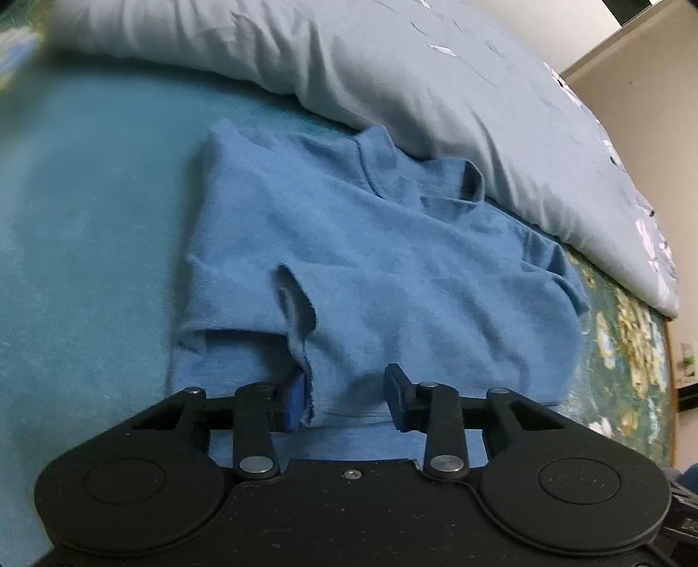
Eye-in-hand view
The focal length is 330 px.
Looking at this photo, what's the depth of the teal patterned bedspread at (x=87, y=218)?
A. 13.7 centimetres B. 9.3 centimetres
A
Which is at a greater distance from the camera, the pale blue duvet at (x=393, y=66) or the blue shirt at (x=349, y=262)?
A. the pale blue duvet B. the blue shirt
A
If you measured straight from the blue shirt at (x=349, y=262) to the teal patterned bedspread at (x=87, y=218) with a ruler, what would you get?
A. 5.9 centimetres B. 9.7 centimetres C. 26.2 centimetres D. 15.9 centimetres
D
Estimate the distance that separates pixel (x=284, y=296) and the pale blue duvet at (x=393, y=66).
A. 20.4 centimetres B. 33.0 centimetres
A
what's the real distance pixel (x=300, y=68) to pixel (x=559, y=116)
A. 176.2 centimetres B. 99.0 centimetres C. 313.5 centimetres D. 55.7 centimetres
D
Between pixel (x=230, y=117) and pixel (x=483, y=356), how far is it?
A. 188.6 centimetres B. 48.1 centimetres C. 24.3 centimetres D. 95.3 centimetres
C
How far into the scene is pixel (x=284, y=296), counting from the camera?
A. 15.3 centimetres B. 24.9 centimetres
A
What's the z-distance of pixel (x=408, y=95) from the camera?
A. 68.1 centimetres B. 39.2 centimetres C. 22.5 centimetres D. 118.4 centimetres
C
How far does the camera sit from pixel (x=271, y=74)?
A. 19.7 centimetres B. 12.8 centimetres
A
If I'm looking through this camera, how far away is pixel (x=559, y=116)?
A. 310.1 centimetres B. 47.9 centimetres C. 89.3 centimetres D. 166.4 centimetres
B
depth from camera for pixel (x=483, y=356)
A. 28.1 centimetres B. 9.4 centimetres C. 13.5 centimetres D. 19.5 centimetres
D
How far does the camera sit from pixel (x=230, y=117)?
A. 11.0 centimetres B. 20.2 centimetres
B
